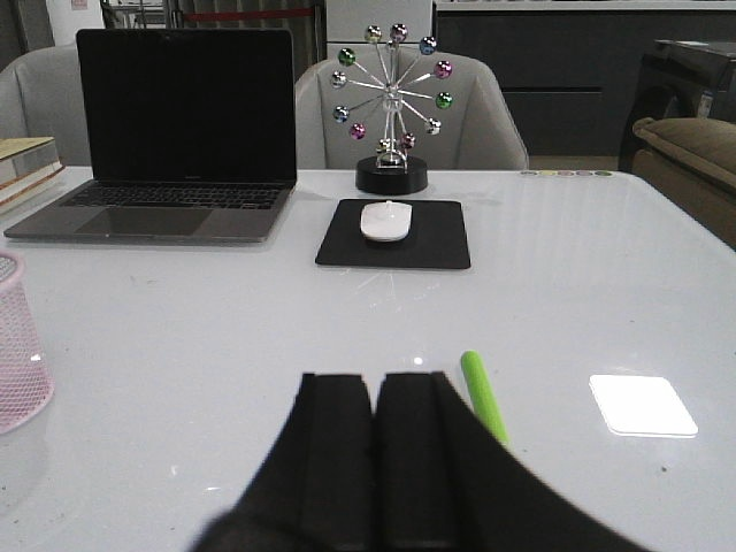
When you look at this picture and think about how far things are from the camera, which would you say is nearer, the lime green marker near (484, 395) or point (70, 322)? lime green marker near (484, 395)
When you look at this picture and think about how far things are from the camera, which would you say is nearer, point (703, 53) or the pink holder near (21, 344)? pink holder near (21, 344)
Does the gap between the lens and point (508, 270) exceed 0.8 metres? No.
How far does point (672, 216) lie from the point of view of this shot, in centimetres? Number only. 70.7
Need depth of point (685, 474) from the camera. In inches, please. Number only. 13.2
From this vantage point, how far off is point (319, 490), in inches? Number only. 3.2
